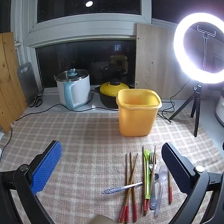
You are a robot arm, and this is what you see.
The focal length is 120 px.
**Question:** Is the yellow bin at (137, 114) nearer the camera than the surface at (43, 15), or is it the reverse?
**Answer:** the yellow bin at (137, 114)

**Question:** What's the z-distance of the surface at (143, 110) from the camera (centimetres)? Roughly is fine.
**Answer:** ~35 cm

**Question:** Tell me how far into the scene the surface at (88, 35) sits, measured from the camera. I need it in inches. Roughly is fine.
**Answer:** ~21 in

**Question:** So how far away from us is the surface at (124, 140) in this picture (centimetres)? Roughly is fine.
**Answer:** ~42 cm

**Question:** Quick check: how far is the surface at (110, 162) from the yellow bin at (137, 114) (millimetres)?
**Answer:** ~168 mm

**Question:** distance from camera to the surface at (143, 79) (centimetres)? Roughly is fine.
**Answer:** ~61 cm

